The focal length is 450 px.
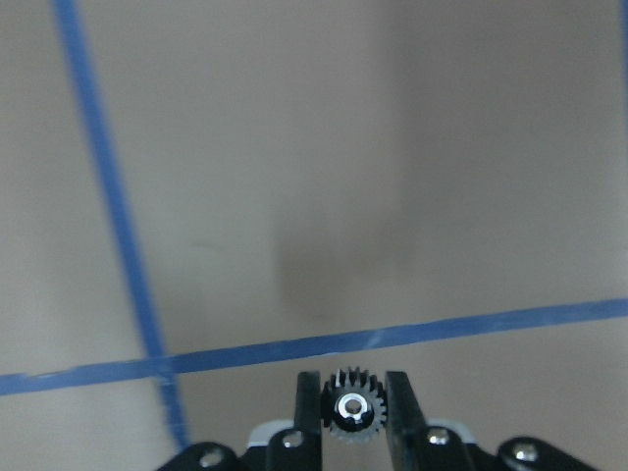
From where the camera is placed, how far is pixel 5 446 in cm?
26.4

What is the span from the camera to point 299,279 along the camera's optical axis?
9.70 inches

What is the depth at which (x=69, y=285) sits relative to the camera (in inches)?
9.65

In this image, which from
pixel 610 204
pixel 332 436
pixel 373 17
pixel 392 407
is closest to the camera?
pixel 332 436

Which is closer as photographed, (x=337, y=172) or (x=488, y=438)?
(x=337, y=172)

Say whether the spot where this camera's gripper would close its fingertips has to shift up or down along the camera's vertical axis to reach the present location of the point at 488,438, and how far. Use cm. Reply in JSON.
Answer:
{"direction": "down", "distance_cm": 6.1}

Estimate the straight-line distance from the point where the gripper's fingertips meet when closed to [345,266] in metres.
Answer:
0.095

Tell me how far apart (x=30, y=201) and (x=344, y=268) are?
0.550ft

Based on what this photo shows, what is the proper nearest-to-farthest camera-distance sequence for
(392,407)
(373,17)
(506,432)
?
(392,407) < (373,17) < (506,432)

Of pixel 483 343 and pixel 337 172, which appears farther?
pixel 483 343

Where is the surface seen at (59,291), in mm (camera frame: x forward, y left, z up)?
(246, 139, -30)

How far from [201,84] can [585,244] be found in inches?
8.60

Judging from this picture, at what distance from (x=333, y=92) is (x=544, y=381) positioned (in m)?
0.201

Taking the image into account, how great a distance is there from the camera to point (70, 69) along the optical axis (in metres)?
0.223

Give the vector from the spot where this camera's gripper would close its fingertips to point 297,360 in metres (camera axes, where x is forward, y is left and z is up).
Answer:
(0.096, 0.023, -0.012)

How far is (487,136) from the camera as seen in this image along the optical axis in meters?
0.234

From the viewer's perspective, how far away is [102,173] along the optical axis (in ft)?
0.766

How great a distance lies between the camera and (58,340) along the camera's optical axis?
251mm

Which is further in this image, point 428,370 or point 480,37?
point 428,370

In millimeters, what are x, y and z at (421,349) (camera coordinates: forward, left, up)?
(256, -59, -63)

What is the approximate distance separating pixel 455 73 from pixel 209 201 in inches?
5.54

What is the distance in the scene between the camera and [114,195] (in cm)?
23.6

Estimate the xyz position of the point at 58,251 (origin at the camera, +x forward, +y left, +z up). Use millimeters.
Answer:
(241, 137, -8)

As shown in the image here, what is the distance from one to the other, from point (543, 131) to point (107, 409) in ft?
0.927

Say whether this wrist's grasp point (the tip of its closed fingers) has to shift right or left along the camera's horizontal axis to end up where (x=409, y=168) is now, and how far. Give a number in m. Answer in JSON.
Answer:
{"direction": "right", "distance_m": 0.036}

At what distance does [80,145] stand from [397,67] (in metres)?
0.164

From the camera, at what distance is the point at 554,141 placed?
0.771 ft
